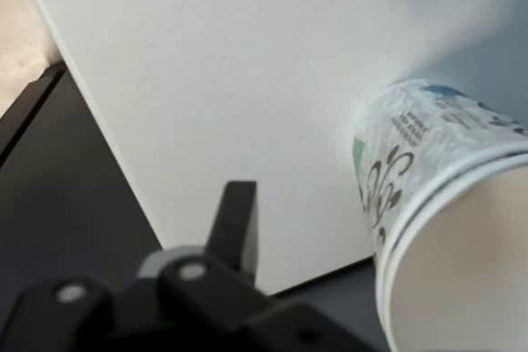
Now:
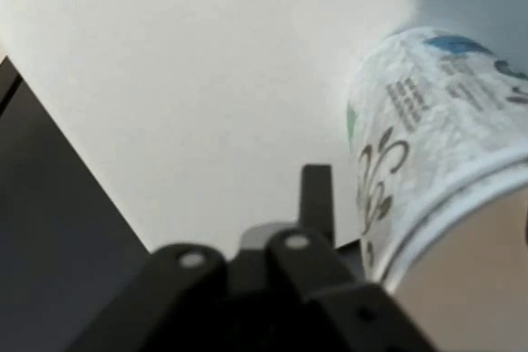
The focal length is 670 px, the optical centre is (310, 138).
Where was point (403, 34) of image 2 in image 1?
[402, 83]
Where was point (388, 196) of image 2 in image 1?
[398, 190]
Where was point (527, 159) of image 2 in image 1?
[506, 155]
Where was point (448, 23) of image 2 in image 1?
[439, 77]
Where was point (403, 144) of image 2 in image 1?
[408, 155]
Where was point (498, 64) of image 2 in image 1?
[480, 104]
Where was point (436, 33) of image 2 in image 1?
[429, 83]
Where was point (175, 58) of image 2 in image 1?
[214, 92]
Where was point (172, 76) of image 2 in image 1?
[209, 107]
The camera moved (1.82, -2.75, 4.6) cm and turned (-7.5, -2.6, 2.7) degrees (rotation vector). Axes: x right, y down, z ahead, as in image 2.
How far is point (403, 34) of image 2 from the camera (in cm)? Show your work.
Match in image 1: (402, 83)
Lens distortion: small
With the camera's turn undone = (402, 83) rotated by (7.5, 2.6, -2.7) degrees = (431, -13)
Shift in y = -13 - 34 = -47 px
Pixels from centre = -13 - 138 = -151 px
Depth = (focal length · move down - pixels from centre · move ahead) / shift = (670 · (-2.75) - (-151) · 4.6) / (-47) = (-1842.5 - (-694.6)) / (-47) = -1147.9 / (-47) = 24.4 cm
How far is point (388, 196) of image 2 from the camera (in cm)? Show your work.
Match in image 1: (398, 190)
Lens distortion: small
With the camera's turn undone = (398, 190) rotated by (7.5, 2.6, -2.7) degrees = (429, 97)
Shift in y = 97 - 196 = -99 px
Pixels from centre = 97 - 138 = -41 px
Depth = (focal length · move down - pixels from centre · move ahead) / shift = (670 · (-2.75) - (-41) · 4.6) / (-99) = (-1842.5 - (-188.6)) / (-99) = -1653.9 / (-99) = 16.7 cm
